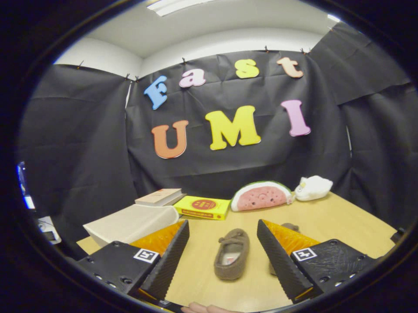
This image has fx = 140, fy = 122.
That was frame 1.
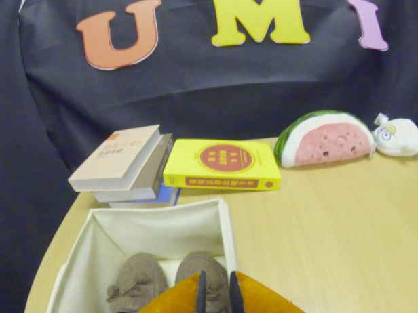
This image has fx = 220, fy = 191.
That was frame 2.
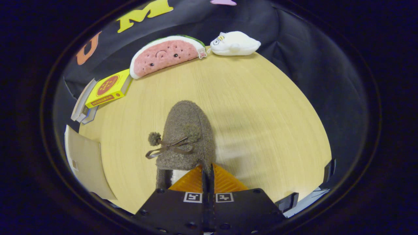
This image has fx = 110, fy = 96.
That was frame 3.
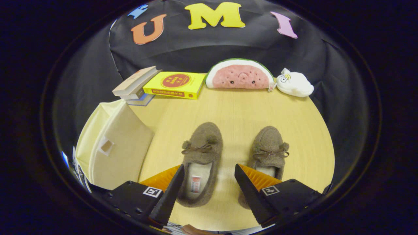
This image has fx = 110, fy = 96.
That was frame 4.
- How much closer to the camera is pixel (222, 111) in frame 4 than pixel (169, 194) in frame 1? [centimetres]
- 38.0 centimeters
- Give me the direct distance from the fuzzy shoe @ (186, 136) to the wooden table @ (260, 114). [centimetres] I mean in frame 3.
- 16.5 centimeters
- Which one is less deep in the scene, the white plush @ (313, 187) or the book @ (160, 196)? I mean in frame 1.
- the white plush
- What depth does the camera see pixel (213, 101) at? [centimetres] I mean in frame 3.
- 24.1 centimeters
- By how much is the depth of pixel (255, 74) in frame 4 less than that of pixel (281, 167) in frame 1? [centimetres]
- 49.9 centimeters
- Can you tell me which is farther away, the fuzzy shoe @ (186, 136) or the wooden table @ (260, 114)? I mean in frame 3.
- the wooden table
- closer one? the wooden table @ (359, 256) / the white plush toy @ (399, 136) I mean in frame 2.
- the wooden table
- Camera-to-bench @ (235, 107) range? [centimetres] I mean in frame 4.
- 37.2 centimeters
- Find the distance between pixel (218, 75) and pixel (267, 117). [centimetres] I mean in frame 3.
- 19.4 centimeters
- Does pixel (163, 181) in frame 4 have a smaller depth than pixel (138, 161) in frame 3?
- yes
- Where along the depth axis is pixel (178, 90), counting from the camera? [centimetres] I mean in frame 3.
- 26.9 centimeters
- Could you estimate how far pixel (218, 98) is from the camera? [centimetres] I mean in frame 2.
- 76.1 centimeters
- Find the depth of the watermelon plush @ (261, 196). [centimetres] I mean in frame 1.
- 59.3 centimeters
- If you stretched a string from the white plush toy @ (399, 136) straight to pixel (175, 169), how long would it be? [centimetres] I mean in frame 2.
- 65.2 centimeters
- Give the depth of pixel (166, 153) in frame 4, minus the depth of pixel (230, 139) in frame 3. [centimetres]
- 6.0 centimeters
